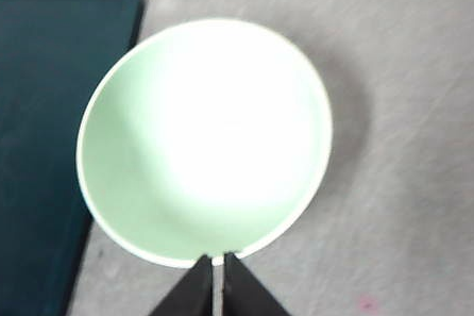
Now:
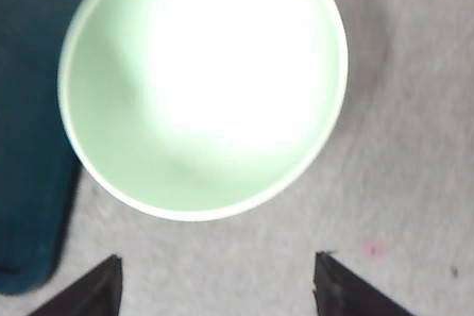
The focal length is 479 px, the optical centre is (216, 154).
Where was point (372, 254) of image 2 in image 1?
[367, 309]
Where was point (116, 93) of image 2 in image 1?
[125, 159]
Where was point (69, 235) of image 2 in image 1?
[74, 297]
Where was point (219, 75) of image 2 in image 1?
[219, 144]
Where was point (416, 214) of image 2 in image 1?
[404, 268]
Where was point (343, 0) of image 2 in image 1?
[327, 80]
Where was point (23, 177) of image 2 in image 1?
[33, 240]
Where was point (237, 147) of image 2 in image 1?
[236, 209]
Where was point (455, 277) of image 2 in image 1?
out of view
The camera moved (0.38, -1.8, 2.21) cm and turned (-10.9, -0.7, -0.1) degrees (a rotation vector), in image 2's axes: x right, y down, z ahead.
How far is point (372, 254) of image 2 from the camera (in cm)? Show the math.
Same point in image 1: (367, 309)
Lens distortion: small
Without the rotation = (367, 309) rotated by (10.9, 0.7, 0.1) degrees = (367, 214)
Disparity in y = 214 - 254 = -40 px
Pixels from centre = 214 - 154 = 60 px
Depth = (focal length * move down - pixels from centre * move ahead) / disparity = (479 * (-1.8) - 60 * 2.21) / (-40) = (-862.2 - 132.6) / (-40) = -994.8 / (-40) = 24.9 cm
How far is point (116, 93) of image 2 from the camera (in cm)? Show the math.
Same point in image 1: (125, 159)
Lens distortion: small
Without the rotation = (125, 159) rotated by (10.9, 0.7, 0.1) degrees = (130, 67)
Disparity in y = 67 - 93 = -26 px
Pixels from centre = 67 - 154 = -87 px
Depth = (focal length * move down - pixels from centre * move ahead) / disparity = (479 * (-1.8) - (-87) * 2.21) / (-26) = (-862.2 - (-192.27)) / (-26) = -669.93 / (-26) = 25.8 cm
